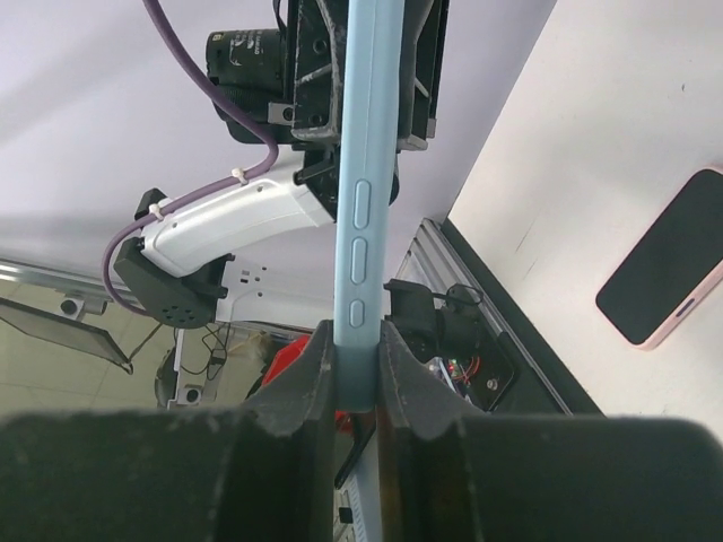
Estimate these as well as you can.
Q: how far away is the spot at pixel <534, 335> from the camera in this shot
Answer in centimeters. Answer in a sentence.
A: The range from the camera to the spot at pixel <534, 335> is 50.0 centimeters.
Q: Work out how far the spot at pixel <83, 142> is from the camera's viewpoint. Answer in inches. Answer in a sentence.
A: Looking through the camera, the spot at pixel <83, 142> is about 26.8 inches away.
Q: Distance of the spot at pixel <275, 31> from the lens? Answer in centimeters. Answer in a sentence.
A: The spot at pixel <275, 31> is at a depth of 26.1 centimeters.
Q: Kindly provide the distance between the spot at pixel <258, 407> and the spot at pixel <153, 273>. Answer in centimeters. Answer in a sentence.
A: The direct distance between the spot at pixel <258, 407> and the spot at pixel <153, 273> works out to 35.8 centimeters.
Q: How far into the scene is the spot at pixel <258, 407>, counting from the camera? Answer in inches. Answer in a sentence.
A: Seen from the camera, the spot at pixel <258, 407> lies at a depth of 3.0 inches.
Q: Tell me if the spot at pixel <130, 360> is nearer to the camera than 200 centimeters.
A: Yes.
